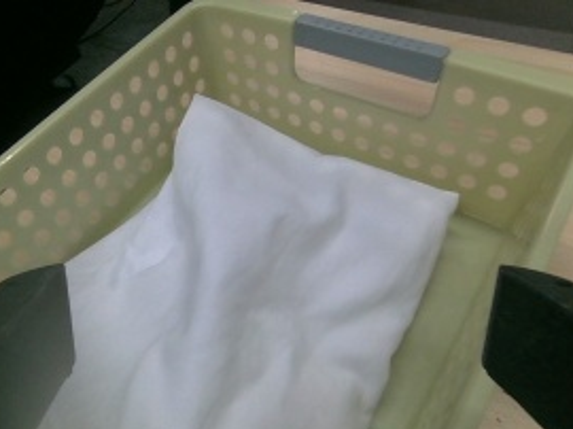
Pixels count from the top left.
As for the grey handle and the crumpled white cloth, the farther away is the grey handle.
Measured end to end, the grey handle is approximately 78 millimeters.
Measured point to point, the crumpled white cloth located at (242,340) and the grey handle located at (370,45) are 154 millimeters apart.
